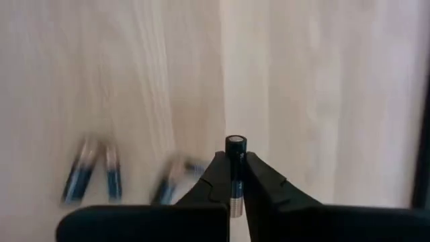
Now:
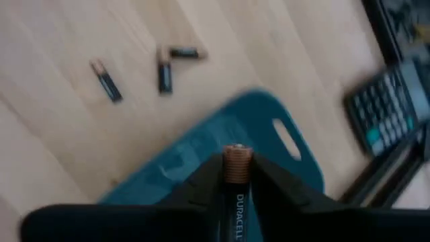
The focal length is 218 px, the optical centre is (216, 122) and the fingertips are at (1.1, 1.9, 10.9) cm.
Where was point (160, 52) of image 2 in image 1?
[173, 162]
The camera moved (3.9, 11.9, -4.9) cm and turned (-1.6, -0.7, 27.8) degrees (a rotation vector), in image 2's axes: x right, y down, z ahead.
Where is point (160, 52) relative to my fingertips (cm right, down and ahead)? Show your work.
Match in image 1: (173, 162)
Lens distortion: small
Corrected for the turn = (173, 162) rotated by (1.6, 0.7, -27.8) degrees = (198, 171)
Disparity in y = 171 − 52 = 119 px
Pixels from centre = 171 − 122 = 49 px
Depth = (focal length × move down − pixels from centre × move ahead) / disparity = (218 × 11.9 − 49 × (-4.9)) / 119 = (2594.2 − (-240.1)) / 119 = 2834.3 / 119 = 23.8 cm
Right of the camera = (x − centre x) × depth / focal length = (160 − 216) × 23.8 / 218 = -6.1 cm
Down from the camera = (y − centre y) × depth / focal length = (52 − 122) × 23.8 / 218 = -7.6 cm
Offset = (right, down, depth) − fingertips = (-6.1, -7.6, 23.8) − (1.1, 1.9, 10.9) = (-7.2, -9.5, 12.9) cm
If I closed now, would that point be between the fingertips? no
